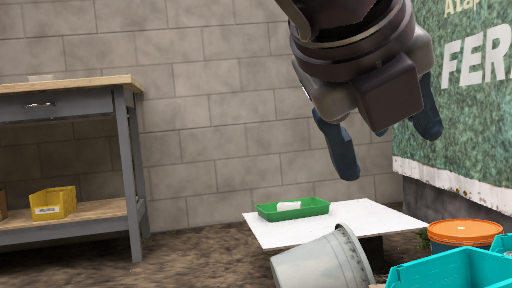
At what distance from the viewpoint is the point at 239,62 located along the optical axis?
2769mm

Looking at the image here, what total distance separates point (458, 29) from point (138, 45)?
1.736m

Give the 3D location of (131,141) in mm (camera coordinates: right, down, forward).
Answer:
(-736, -15, 2695)

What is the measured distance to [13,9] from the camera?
257.0 cm

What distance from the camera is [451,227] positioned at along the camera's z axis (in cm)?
147.0

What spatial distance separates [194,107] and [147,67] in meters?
0.360

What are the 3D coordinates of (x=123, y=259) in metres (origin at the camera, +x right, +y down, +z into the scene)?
(-0.654, 0.570, 2.250)

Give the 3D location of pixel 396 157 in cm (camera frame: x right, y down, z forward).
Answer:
(75.7, 7.3, 245.6)

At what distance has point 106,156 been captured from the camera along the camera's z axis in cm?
267.7

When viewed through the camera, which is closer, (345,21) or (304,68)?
(345,21)

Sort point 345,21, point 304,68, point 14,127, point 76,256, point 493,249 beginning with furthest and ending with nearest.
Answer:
point 14,127 > point 76,256 > point 493,249 > point 304,68 > point 345,21

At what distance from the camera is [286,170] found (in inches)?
111.81

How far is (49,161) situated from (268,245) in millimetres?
1669

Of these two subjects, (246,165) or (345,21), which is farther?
(246,165)

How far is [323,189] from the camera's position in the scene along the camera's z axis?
2880 millimetres

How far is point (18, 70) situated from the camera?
8.487 ft

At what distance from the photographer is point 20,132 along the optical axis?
2.602 meters

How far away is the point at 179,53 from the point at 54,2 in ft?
2.468

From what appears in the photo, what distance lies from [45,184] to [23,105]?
72.7 centimetres

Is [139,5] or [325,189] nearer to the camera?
[139,5]

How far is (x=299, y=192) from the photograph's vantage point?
2858 millimetres

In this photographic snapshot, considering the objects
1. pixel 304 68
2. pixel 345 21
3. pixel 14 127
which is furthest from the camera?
pixel 14 127

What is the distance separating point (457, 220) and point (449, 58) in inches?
27.31
